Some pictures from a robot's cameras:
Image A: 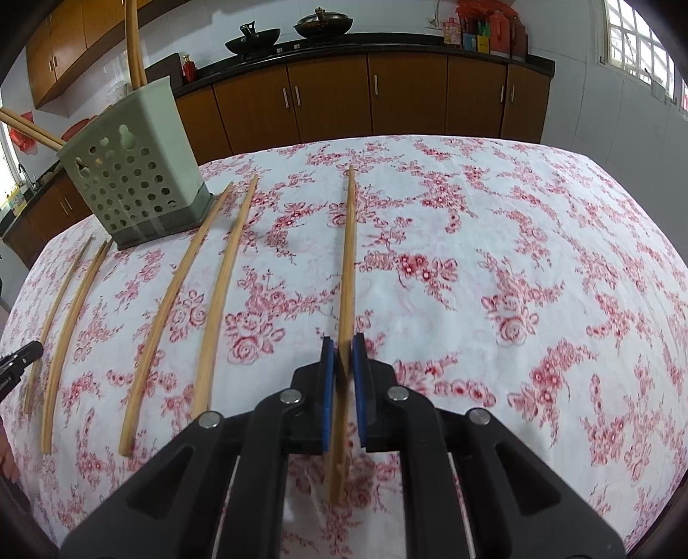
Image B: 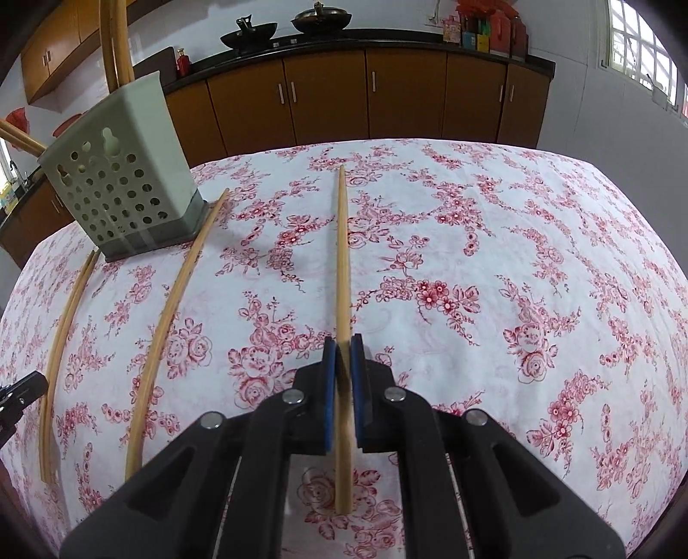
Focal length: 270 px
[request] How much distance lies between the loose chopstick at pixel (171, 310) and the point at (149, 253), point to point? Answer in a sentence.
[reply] It comes to 8.8 centimetres.
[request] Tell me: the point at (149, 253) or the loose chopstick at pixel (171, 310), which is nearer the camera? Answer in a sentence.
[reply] The closer one is the loose chopstick at pixel (171, 310).
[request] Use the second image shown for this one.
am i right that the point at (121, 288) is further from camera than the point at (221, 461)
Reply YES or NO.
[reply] YES.
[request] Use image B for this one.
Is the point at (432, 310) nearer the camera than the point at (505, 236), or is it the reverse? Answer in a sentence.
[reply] The nearer one is the point at (432, 310).
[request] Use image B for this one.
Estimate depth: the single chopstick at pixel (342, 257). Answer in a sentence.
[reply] It's 17.1 centimetres away.
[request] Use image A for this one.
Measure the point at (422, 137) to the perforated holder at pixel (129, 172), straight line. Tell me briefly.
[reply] Roughly 34.3 centimetres in a straight line.
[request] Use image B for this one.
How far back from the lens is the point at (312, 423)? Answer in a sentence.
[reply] It's about 7.0 centimetres away.
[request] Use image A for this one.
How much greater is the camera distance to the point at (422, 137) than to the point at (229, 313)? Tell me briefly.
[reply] Around 15.7 centimetres deeper.
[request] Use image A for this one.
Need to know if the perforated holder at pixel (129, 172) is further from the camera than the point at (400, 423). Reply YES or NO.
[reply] YES.
